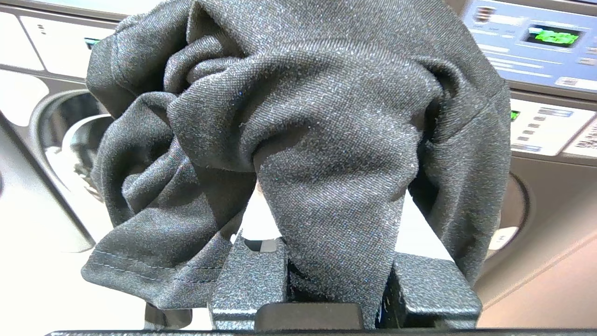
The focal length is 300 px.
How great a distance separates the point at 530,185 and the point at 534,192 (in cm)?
3.0

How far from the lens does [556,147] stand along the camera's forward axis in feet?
1.819

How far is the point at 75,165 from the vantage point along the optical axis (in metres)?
0.790

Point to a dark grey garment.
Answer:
(322,121)

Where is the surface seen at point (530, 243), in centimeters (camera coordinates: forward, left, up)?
(80.1, -61.2, -19.7)

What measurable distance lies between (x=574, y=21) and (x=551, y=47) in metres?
0.036

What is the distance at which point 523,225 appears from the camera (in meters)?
0.741

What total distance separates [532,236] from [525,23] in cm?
60.0

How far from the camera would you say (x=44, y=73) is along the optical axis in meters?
0.583

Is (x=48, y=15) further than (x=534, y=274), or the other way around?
(x=534, y=274)

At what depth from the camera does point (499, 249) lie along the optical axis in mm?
827

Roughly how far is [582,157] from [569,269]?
441 millimetres

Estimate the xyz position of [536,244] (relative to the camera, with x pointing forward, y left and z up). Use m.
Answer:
(0.797, -0.625, -0.197)

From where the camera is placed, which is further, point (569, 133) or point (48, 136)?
point (48, 136)

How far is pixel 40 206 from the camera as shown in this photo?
97.9 centimetres

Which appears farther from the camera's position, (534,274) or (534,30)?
(534,274)

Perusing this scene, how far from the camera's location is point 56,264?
117.5cm

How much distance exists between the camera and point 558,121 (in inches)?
20.21
